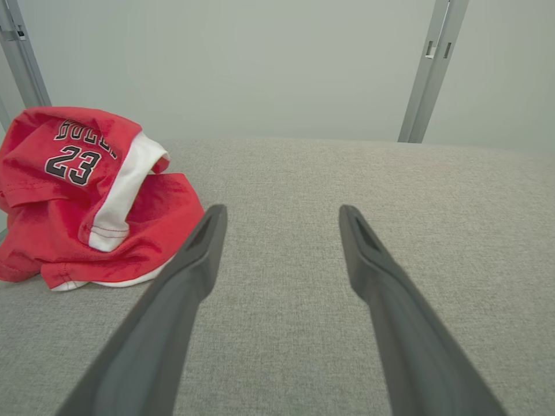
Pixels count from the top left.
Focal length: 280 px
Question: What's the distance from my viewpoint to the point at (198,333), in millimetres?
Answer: The depth is 191 millimetres.

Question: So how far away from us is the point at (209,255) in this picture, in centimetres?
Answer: The point at (209,255) sits about 8.2 centimetres away.

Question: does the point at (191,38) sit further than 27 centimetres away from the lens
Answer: yes

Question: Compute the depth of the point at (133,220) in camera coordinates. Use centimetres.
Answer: That's 24.4 centimetres.

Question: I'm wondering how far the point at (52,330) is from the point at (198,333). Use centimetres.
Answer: It's about 10.3 centimetres.

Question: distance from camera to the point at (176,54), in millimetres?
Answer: 667 millimetres.

